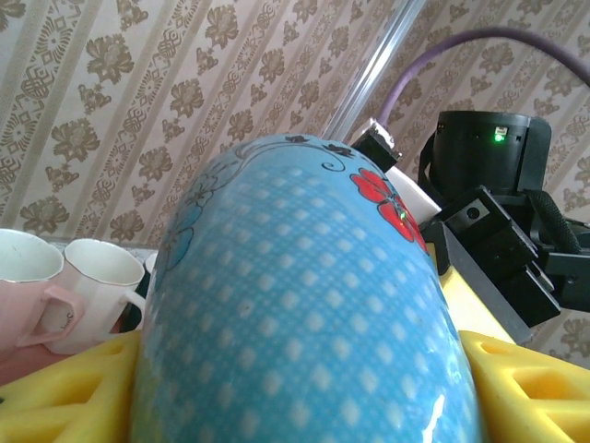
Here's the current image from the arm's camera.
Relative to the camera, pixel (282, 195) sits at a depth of 8.0cm.
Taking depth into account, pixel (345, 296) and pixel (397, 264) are 1.6cm apart.
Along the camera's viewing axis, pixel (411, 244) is 8.1cm out.
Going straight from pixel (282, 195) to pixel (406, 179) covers 13.7cm.
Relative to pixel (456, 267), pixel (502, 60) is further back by 60.5cm.
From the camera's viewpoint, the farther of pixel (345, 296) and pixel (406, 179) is pixel (406, 179).
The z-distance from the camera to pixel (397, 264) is 7.3cm.
